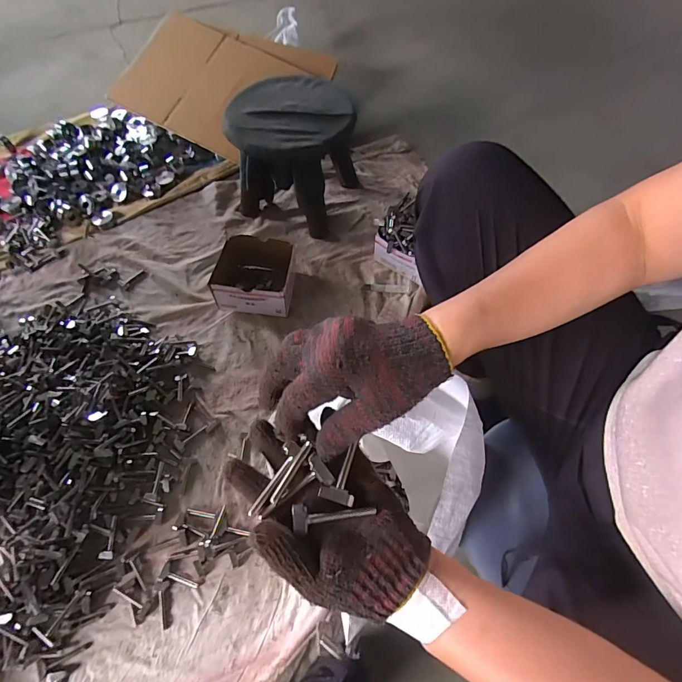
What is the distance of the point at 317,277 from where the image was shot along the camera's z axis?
87.2cm

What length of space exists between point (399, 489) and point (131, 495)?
43.2cm

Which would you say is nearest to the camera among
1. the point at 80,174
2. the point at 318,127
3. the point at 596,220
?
the point at 596,220

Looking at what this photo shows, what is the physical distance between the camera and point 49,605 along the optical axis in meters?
0.568

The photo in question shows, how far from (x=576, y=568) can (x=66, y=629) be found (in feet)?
2.177

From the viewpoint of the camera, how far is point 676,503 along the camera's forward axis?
265 mm

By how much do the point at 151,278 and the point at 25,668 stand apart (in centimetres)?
67.2

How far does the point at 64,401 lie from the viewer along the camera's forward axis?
0.697 meters

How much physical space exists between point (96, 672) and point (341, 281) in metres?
0.748

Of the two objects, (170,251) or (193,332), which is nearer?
(193,332)

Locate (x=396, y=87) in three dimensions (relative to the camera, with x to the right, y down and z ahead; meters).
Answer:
(0.176, -0.800, 1.259)

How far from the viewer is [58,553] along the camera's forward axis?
595 millimetres

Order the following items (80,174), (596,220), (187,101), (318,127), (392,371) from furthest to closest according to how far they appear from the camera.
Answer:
(187,101), (80,174), (318,127), (596,220), (392,371)

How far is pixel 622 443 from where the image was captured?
31.6 centimetres

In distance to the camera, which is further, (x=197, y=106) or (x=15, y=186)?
(x=197, y=106)

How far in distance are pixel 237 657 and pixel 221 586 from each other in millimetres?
89

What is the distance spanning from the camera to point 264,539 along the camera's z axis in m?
0.273

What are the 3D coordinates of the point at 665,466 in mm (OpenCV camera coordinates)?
(227, 88, 279)

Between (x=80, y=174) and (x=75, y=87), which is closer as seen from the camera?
(x=80, y=174)

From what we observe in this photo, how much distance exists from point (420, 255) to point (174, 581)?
580mm

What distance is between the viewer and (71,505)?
0.624 m

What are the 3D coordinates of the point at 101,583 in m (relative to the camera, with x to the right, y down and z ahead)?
(-0.353, 0.357, 0.589)

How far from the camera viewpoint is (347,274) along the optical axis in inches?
34.50
